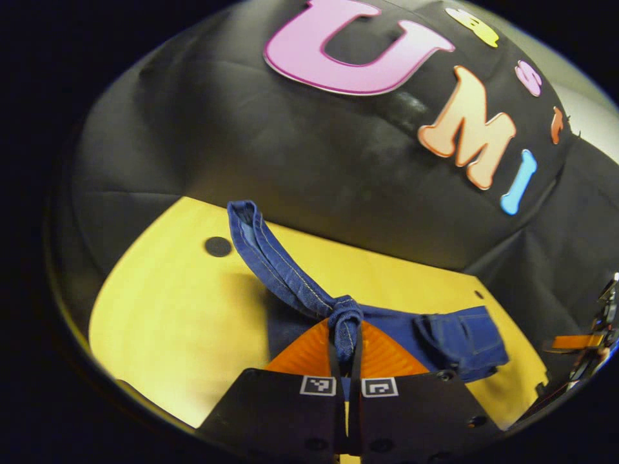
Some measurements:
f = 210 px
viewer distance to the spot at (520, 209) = 44.5 centimeters
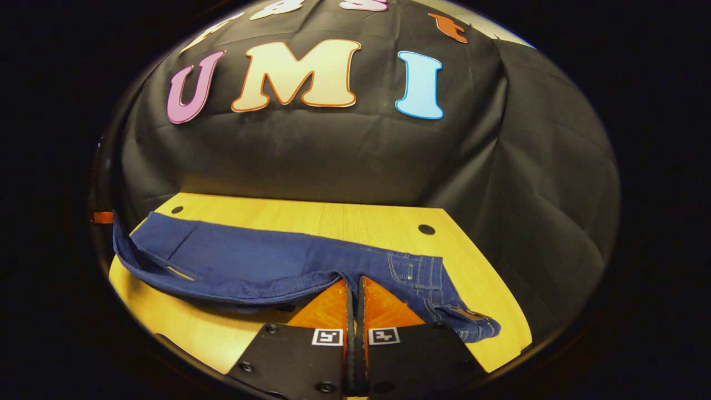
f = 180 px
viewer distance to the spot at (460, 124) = 50.8 centimeters
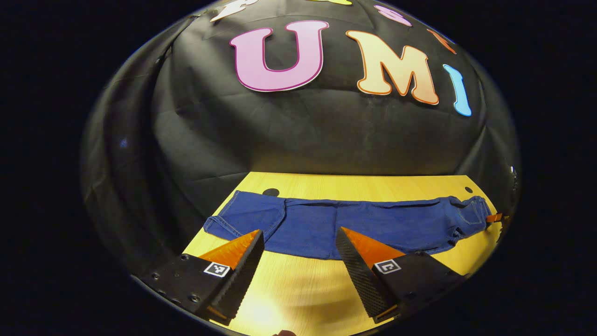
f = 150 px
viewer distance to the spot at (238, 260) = 8.2 centimeters
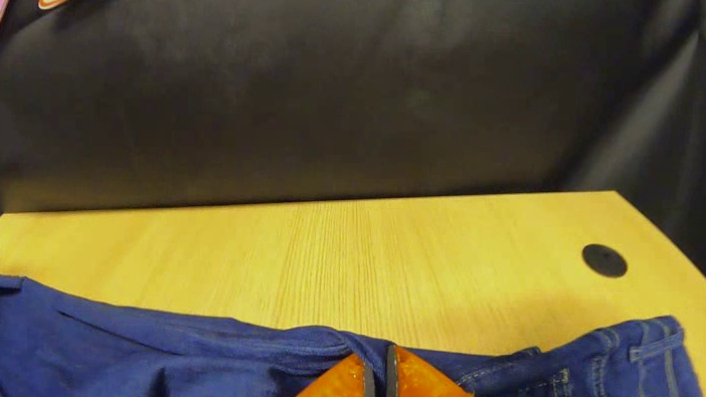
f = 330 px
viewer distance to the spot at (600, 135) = 36.2 centimeters
